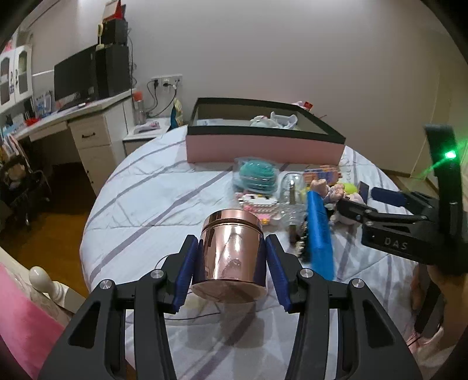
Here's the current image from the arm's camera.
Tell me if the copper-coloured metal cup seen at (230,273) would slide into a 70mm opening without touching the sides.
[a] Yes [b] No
[a] Yes
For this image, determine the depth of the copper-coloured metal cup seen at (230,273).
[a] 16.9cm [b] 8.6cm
[b] 8.6cm
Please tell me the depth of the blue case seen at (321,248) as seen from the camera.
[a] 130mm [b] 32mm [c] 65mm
[a] 130mm
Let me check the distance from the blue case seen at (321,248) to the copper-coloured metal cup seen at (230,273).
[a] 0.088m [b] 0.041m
[a] 0.088m
